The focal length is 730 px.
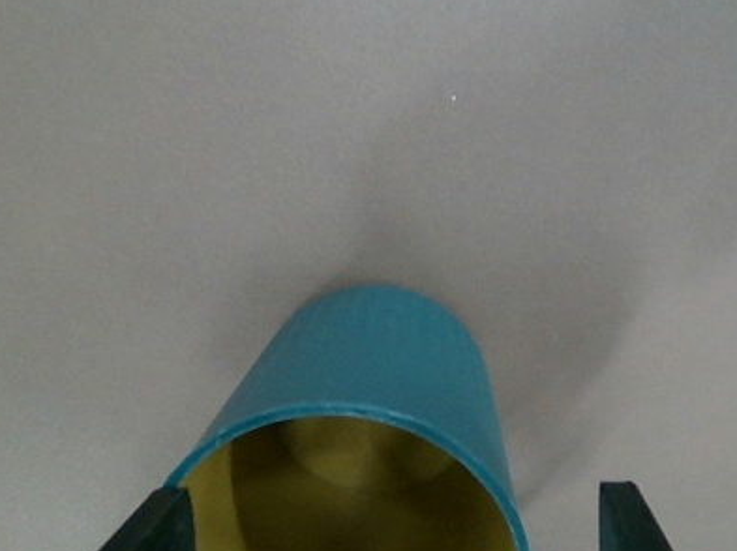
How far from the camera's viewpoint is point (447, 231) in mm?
229

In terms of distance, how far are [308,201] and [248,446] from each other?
7.8 cm

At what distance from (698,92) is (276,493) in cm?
17.9

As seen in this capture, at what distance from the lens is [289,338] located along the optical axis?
200mm

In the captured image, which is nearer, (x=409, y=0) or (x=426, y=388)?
(x=426, y=388)

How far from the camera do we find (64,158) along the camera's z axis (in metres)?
0.234

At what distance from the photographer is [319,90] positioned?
8.71 inches

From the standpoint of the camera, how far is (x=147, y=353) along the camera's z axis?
249 mm

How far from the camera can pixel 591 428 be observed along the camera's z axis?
0.241m

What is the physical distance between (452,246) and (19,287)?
0.141 m

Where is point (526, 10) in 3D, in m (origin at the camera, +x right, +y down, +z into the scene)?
(0.047, -0.079, 0.209)

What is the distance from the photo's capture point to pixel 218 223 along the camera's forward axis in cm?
23.5

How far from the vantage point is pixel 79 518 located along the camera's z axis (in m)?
0.267

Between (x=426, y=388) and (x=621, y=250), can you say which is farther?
(x=621, y=250)

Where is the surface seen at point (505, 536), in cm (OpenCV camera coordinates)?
(3.5, 6.5, 18.3)

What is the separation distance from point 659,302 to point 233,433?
14.5 cm

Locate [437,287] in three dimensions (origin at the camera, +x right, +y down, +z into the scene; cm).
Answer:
(2.3, 0.4, 23.4)

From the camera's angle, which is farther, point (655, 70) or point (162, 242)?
point (162, 242)

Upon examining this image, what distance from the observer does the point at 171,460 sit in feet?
0.846

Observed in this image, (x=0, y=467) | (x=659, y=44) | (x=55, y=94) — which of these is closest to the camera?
(x=659, y=44)

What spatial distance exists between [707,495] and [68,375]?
0.220 m

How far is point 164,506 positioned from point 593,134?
0.156 metres

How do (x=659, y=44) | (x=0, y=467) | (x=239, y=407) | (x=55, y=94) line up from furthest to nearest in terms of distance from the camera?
(x=0, y=467), (x=55, y=94), (x=659, y=44), (x=239, y=407)
